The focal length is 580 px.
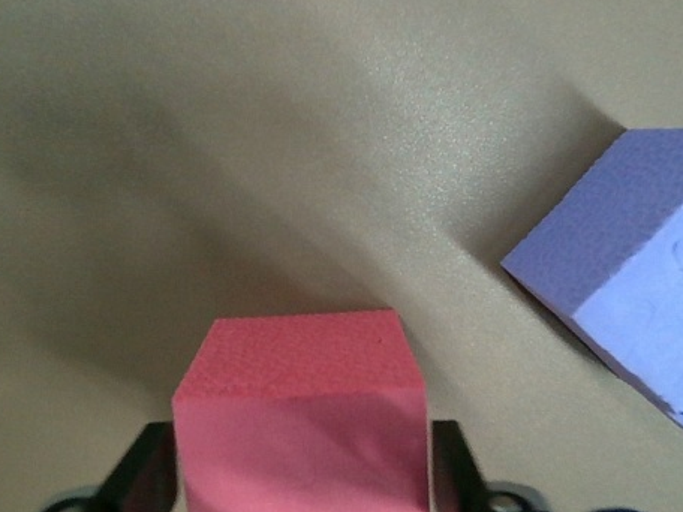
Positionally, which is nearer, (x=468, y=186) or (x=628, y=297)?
(x=628, y=297)

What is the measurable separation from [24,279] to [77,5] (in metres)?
0.087

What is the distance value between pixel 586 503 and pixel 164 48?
211mm

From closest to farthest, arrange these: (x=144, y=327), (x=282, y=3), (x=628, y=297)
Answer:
(x=628, y=297), (x=282, y=3), (x=144, y=327)

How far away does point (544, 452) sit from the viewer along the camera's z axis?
205mm

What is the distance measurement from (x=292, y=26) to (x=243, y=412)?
4.40 inches

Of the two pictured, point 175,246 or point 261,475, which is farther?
point 175,246

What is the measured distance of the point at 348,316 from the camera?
0.613ft

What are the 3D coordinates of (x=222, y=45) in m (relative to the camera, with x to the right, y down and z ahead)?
(-0.036, -0.064, 0.172)

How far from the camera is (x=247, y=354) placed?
0.160 m

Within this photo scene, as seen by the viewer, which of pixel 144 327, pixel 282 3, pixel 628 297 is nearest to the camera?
pixel 628 297

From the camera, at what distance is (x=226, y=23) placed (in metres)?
0.171

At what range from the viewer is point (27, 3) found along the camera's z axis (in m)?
0.168

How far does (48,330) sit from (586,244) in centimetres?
16.7

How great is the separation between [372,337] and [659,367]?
73mm

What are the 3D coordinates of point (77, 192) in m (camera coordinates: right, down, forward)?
(-0.083, -0.020, 0.181)

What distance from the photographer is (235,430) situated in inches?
5.36

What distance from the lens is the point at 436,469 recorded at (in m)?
0.146

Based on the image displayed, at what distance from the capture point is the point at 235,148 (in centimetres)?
17.9

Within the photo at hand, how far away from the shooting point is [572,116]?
0.180 meters

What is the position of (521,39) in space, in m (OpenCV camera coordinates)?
(0.055, -0.066, 0.174)

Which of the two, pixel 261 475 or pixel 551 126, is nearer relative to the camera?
pixel 261 475

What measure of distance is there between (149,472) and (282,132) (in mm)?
102
